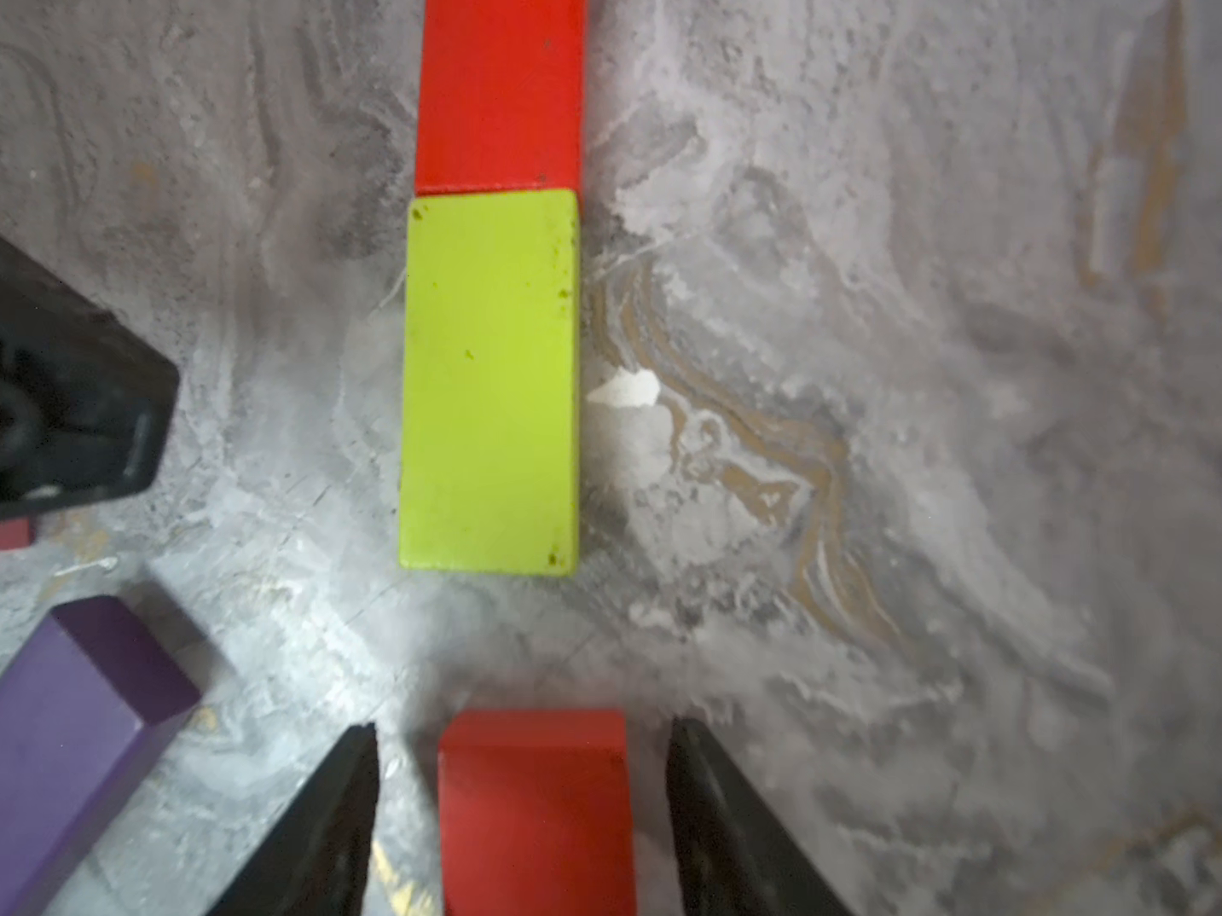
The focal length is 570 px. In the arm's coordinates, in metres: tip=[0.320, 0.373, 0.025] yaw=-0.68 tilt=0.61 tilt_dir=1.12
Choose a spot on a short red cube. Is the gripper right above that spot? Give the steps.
Short red cube: pixel (535, 820)
Where the gripper would land: (532, 758)
Gap right in the picture ≈ 0.002 m
Gap up in the picture ≈ -0.006 m
Picture right, in the arm's axes = (cos(yaw), sin(yaw)) = (cos(-0.68), sin(-0.68)) = (0.778, -0.629)
Picture up, in the arm's axes = (-sin(yaw), cos(yaw)) = (0.629, 0.778)
Move = gap right × picture right + gap up × picture up = 0.002 × (0.778, -0.629) + (-0.006) × (0.629, 0.778) = (-0.002, -0.006) m
Goal = tip + move = (0.320, 0.373) + (-0.002, -0.006) = (0.318, 0.367) m
Length of the move = √((-0.002)² + (-0.006)²) = 0.006 m
Lined up (within 0.02 m)? 0.006 < 0.02, so yes
